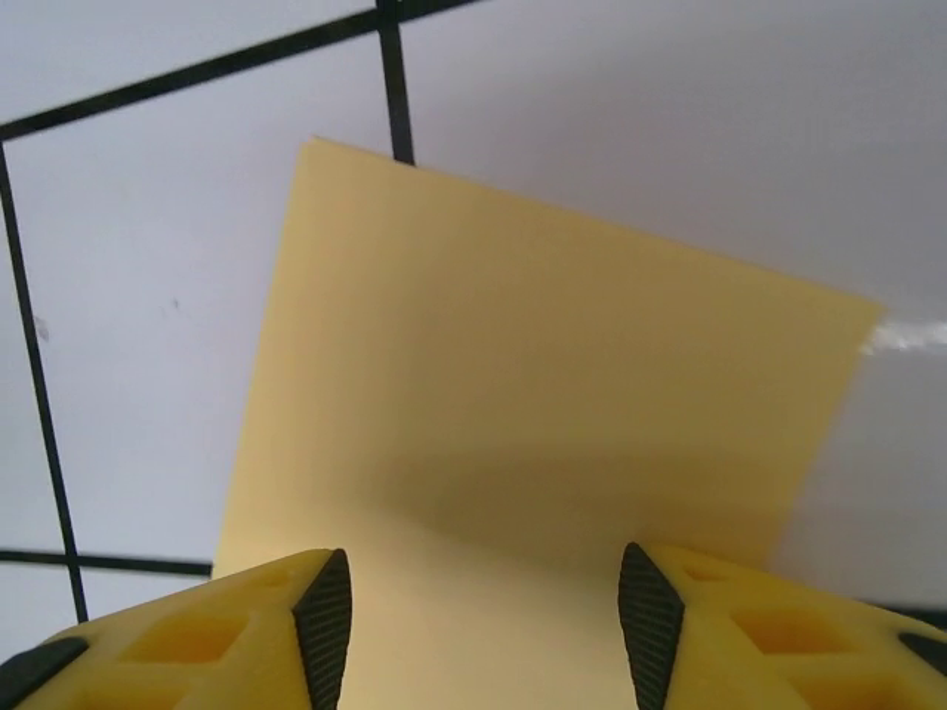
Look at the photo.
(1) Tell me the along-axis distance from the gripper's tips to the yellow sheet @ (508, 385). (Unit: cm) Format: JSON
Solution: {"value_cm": 1.8}
